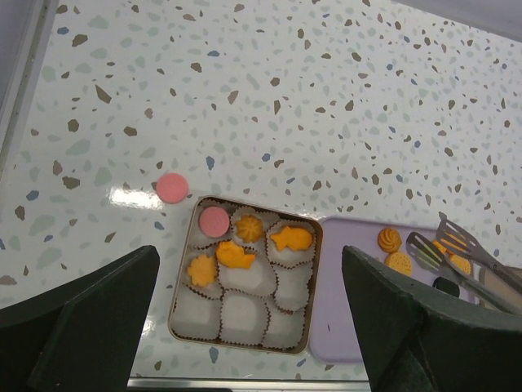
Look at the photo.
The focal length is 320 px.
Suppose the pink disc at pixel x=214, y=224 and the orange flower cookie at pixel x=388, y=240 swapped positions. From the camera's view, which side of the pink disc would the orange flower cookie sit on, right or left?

Left

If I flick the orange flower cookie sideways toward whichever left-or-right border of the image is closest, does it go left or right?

Right

